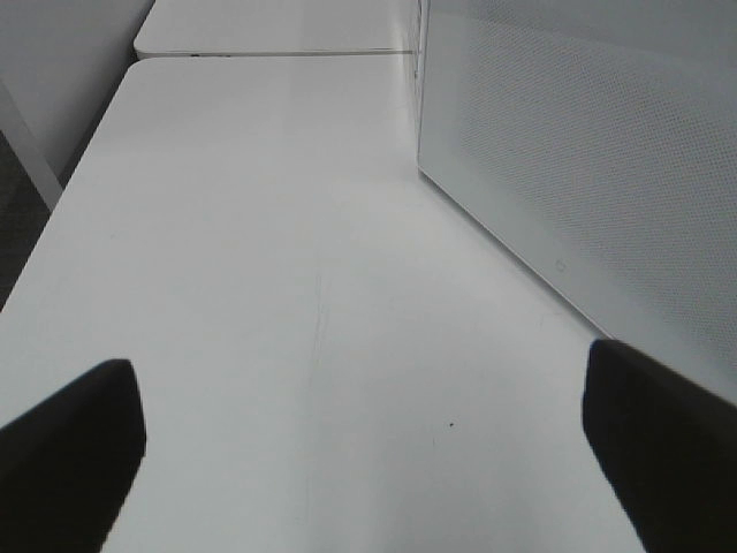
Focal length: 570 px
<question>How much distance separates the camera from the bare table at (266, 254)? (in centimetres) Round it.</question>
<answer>49 centimetres.</answer>
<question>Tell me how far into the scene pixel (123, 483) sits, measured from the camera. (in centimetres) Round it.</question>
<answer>11 centimetres, roughly.</answer>
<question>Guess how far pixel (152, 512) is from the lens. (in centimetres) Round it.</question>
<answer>About 35 centimetres from the camera.</answer>
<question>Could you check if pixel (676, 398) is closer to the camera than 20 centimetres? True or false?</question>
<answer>true</answer>
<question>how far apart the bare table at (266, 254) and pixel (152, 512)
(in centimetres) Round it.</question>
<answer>Approximately 22 centimetres.</answer>
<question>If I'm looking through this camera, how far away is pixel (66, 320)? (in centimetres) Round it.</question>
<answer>Roughly 45 centimetres from the viewpoint.</answer>
